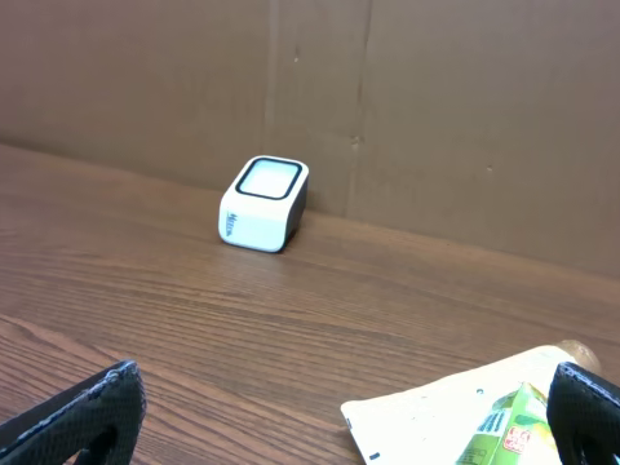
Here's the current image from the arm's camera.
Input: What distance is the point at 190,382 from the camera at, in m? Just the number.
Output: 0.336
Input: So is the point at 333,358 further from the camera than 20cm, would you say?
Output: yes
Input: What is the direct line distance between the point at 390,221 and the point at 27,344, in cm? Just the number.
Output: 46.2
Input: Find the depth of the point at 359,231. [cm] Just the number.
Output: 61.5
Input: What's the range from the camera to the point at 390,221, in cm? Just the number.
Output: 63.6
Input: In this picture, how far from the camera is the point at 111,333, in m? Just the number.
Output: 0.383
